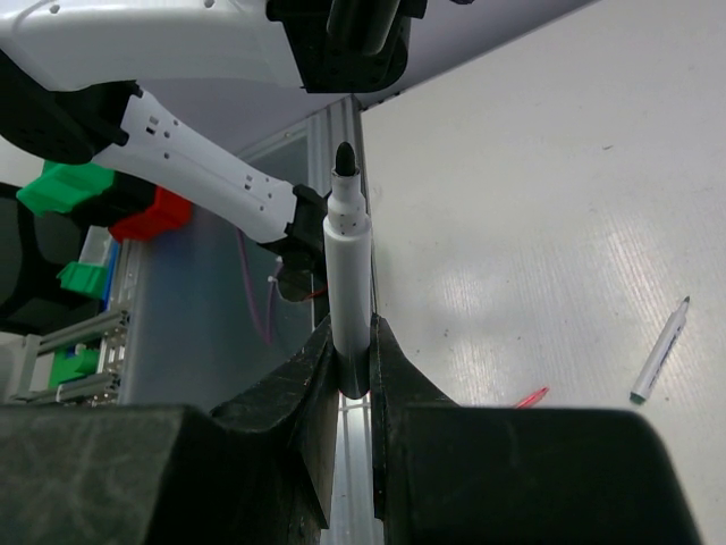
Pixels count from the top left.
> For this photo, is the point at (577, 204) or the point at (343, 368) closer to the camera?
The point at (343, 368)
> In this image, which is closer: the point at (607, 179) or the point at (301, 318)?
The point at (607, 179)
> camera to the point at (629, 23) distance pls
54.9 centimetres
